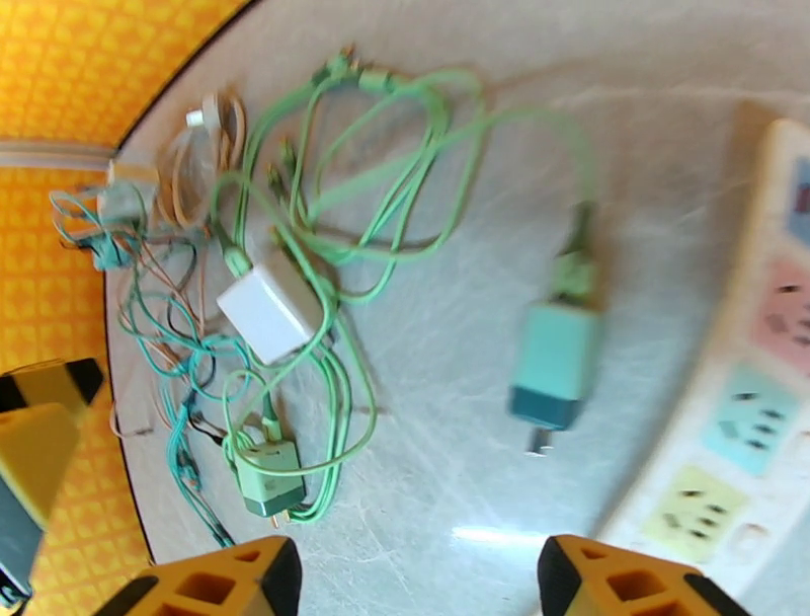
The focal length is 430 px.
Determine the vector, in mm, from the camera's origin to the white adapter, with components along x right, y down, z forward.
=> (-82, -12, 224)
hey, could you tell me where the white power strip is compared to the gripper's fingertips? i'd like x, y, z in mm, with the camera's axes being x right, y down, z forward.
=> (116, -30, 26)
